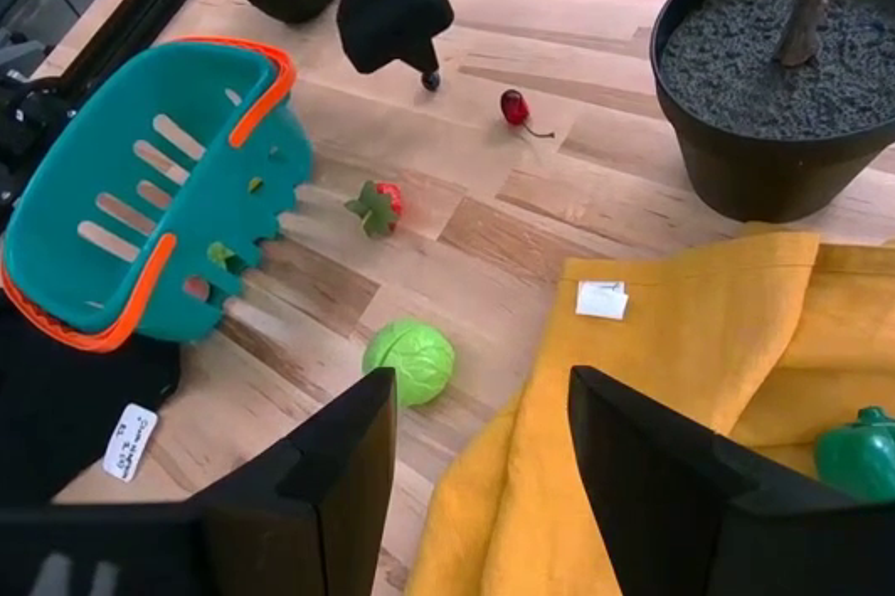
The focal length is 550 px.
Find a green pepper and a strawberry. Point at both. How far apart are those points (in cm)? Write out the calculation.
Green pepper: pixel (882, 455), depth ≈ 21.1 cm
Strawberry: pixel (379, 204), depth ≈ 36.6 cm
Gap in the image plane ≈ 24.6 cm
Depth gap = 36.6 − 21.1 = 15.5 cm
Straight-line distance = √(gap in the image plane² + depth gap²) = √(24.6² + 15.5²) = 29.1 cm
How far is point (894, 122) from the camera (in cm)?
20.6
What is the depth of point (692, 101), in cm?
25.4
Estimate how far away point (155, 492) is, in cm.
37.2
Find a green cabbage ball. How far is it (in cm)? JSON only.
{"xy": [409, 362], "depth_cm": 30.1}
